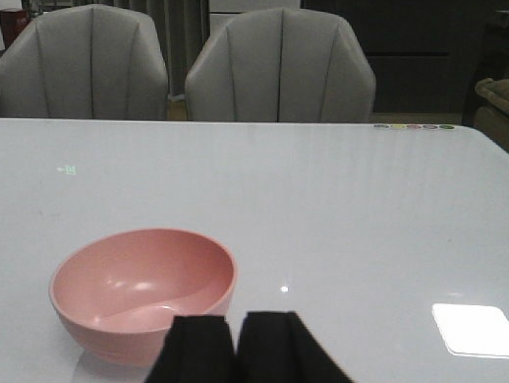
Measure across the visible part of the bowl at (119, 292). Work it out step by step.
True span ≈ 13.4 cm
Opposite edges: (71, 335), (214, 240)
Apparent span = √((214 − 71)² + (335 − 240)²) = 172 px
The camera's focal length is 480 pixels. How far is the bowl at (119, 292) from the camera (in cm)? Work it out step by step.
Distance = focal length × true span ÷ apparent span = 480 × 13.4 ÷ 172 = 37.4 cm
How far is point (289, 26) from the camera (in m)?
1.279
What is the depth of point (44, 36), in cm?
133.6
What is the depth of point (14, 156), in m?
0.749
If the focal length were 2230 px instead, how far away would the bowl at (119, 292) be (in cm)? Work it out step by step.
Distance = focal length × true span ÷ apparent span = 2230 × 13.4 ÷ 172 = 173.7 cm
